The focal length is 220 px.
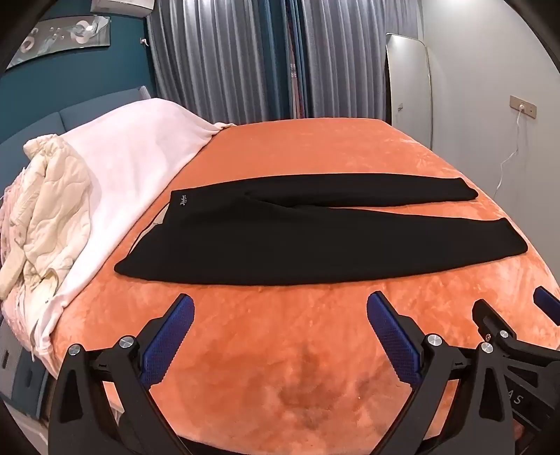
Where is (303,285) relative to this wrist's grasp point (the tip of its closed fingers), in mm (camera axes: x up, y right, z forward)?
(-48, 34, 216)

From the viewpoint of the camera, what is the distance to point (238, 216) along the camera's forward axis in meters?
0.477

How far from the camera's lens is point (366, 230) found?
0.401 meters

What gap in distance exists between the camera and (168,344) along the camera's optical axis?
0.079 metres

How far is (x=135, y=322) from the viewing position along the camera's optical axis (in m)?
0.298

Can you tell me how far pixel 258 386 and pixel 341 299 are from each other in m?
0.178

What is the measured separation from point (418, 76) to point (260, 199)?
2.498m

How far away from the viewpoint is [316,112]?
1.918 metres

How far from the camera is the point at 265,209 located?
0.476 metres

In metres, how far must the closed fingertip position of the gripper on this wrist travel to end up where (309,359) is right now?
0.175

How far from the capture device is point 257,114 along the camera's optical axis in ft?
6.522

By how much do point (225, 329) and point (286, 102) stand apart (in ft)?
7.084

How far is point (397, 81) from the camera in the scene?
180.6 centimetres

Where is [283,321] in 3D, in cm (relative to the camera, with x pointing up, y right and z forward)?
(-12.5, 0.2, 29.7)

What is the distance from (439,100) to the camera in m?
1.406

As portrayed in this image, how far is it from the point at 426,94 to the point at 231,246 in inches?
98.66

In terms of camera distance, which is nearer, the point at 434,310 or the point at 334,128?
the point at 434,310

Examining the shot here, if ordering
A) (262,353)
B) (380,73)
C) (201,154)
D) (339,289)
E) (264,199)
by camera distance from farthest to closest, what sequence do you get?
(380,73) > (201,154) > (264,199) > (339,289) > (262,353)

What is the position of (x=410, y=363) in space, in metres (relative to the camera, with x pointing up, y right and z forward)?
(-0.050, 0.050, 0.062)

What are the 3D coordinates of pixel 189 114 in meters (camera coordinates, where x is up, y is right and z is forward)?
(0.718, -0.555, 1.078)

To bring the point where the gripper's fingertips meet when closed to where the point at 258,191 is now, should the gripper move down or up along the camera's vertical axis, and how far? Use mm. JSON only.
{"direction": "up", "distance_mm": 140}

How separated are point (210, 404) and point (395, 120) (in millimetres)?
2884

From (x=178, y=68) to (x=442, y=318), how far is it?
2.749m

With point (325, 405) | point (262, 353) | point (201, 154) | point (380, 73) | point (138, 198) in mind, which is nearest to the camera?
point (325, 405)

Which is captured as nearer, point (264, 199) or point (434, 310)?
point (434, 310)

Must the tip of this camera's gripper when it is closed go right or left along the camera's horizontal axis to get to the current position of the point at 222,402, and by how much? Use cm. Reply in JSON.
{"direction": "left", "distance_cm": 7.4}

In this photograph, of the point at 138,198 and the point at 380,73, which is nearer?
the point at 138,198
